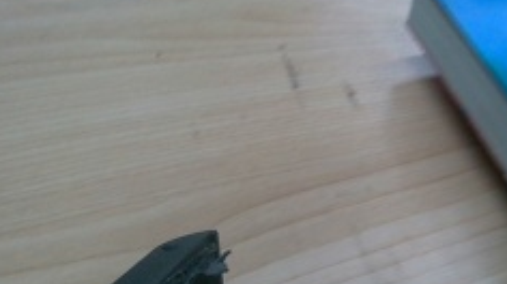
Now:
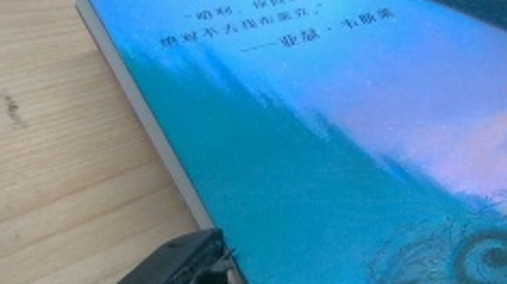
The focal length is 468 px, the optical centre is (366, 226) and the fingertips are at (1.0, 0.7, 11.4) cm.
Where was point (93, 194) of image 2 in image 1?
[417, 167]
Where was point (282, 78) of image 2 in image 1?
out of view
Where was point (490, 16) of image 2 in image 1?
out of view
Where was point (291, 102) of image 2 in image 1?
out of view
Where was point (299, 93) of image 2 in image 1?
out of view
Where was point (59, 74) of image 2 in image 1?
[379, 72]
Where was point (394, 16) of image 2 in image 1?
out of view
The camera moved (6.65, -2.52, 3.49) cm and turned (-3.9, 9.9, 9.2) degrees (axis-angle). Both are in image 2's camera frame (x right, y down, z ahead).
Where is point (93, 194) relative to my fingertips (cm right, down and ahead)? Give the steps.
Match in image 1: (417, 167)
Lens distortion: small
Corrected for the turn = (417, 167) rotated by (3.9, -9.9, -9.2) degrees = (324, 134)
Disparity in x = 324 − 93 = 231 px
Pixels from centre = 324 − 366 = -42 px
Depth = (focal length × move right − pixels from centre × move ahead) ÷ disparity = (468 × 6.65 − (-42) × 3.49) ÷ 231 = (3112.2 − (-146.58)) ÷ 231 = 3258.78 ÷ 231 = 14.1 cm
Right of the camera = (x − centre x) × depth ÷ focal length = (93 − 366) × 14.1 ÷ 468 = -8.2 cm
Down from the camera = (y − centre y) × depth ÷ focal length = (194 − 226) × 14.1 ÷ 468 = -1.0 cm
From the fingertips = (right, down, depth) − fingertips = (-8.2, -1.0, 14.1) − (1.0, 0.7, 11.4) = (-9.2, -1.7, 2.7) cm
Between the fingers? no
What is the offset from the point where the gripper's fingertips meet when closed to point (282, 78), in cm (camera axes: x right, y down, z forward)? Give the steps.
Match in image 1: out of view, so can't triangulate
Depth ≈ 11.8 cm
Right of the camera = (x − centre x) × depth ÷ focal length = (282 − 366) × 11.8 ÷ 468 = -2.1 cm
Down from the camera = (y − centre y) × depth ÷ focal length = (78 − 226) × 11.8 ÷ 468 = -3.7 cm
From the fingertips = (right, down, depth) − fingertips = (-2.1, -3.7, 11.8) − (1.0, 0.7, 11.4) = (-3.1, -4.4, 0.4) cm
Between the fingers? no
